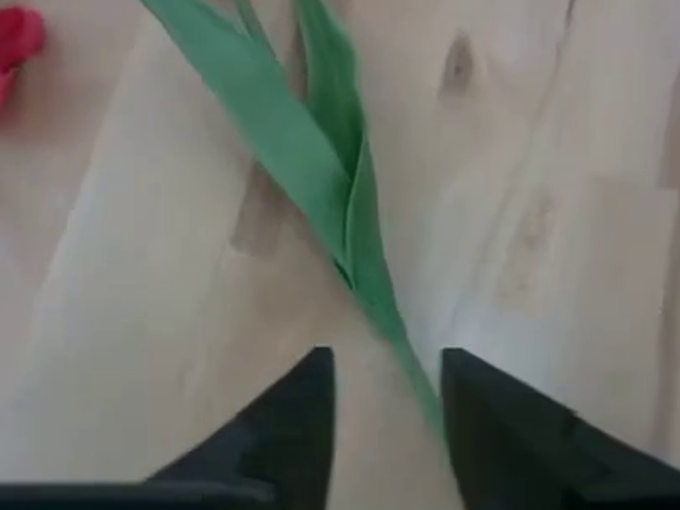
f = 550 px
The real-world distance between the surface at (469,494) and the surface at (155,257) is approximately 9.7 centimeters.
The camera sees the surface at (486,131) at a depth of 15.2 centimeters.
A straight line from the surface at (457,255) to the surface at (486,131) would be 3.7 centimeters long.
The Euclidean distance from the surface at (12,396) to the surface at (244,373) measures 5.8 centimeters.
